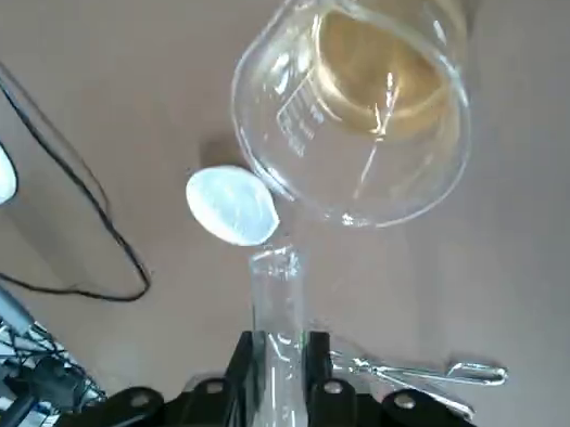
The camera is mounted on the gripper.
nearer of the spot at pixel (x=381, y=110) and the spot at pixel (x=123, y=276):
the spot at pixel (x=381, y=110)
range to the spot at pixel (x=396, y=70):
19.5 centimeters
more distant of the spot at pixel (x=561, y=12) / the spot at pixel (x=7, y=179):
the spot at pixel (x=7, y=179)
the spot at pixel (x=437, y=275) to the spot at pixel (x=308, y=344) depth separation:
16.0 centimeters
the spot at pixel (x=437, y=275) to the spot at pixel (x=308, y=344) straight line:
19.0 centimeters
